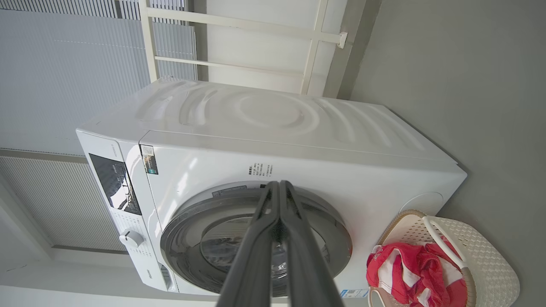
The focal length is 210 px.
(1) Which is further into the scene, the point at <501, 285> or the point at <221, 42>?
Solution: The point at <221, 42>
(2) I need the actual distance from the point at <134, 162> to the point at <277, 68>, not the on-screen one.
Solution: 104.8 centimetres
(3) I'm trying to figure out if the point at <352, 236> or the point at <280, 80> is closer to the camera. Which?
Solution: The point at <352, 236>
